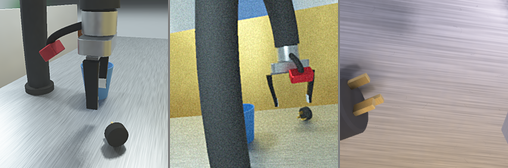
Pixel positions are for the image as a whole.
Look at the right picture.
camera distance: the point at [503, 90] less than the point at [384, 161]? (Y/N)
Y

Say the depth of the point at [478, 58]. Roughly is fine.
0.19 meters

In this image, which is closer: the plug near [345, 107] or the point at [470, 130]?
The plug near [345, 107]

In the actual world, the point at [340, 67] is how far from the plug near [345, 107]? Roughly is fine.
0.04 meters

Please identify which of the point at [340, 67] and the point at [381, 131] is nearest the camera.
The point at [340, 67]

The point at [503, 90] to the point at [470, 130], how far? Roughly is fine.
0.05 meters

